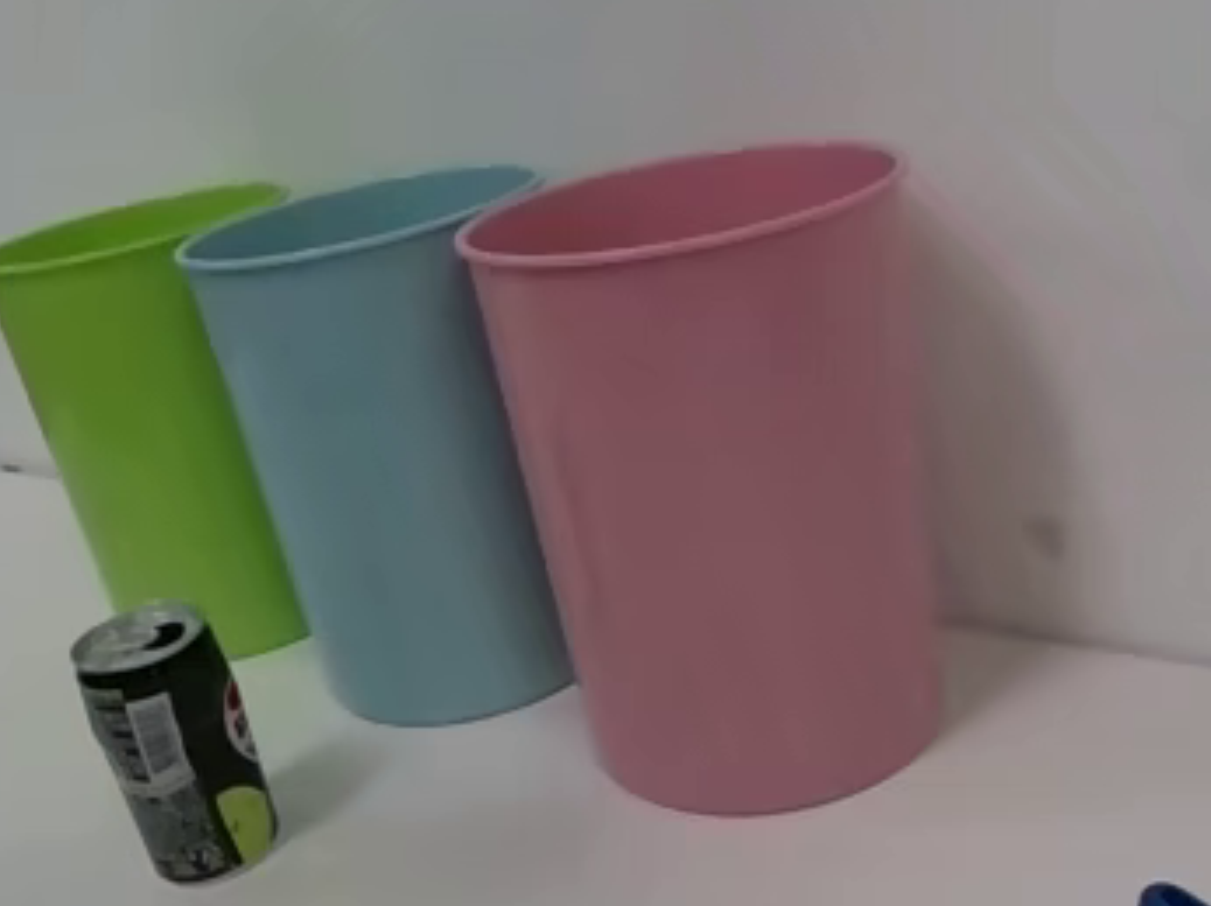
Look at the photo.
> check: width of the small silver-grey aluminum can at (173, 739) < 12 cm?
yes
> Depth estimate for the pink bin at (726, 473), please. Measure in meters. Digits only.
0.464
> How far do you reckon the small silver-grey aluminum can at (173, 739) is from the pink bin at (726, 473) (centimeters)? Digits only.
23.5
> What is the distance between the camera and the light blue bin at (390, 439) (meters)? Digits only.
0.569
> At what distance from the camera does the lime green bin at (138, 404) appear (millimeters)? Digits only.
669
